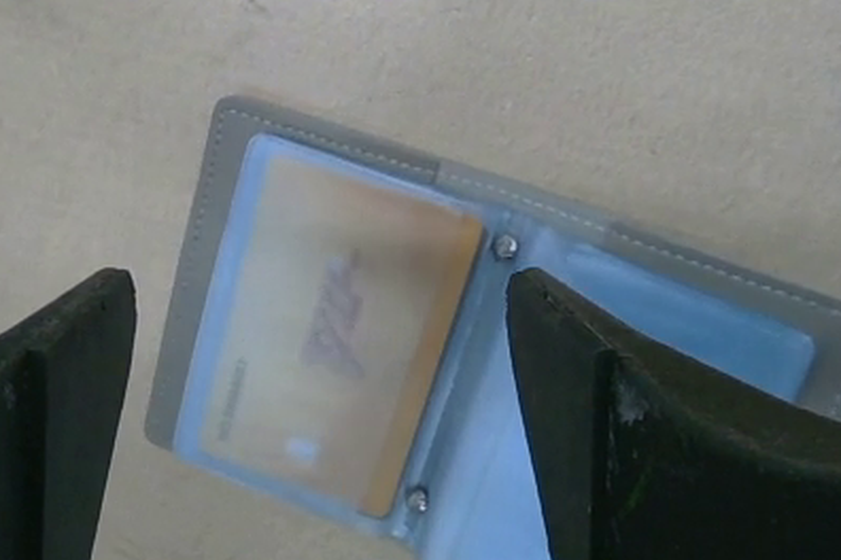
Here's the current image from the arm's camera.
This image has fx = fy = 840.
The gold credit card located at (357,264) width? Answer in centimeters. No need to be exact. approx. 5 cm
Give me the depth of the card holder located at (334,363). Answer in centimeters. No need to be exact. approx. 21 cm
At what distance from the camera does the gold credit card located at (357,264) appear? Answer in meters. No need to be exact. approx. 0.21 m
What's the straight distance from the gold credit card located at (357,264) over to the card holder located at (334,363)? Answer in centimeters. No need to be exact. approx. 3 cm
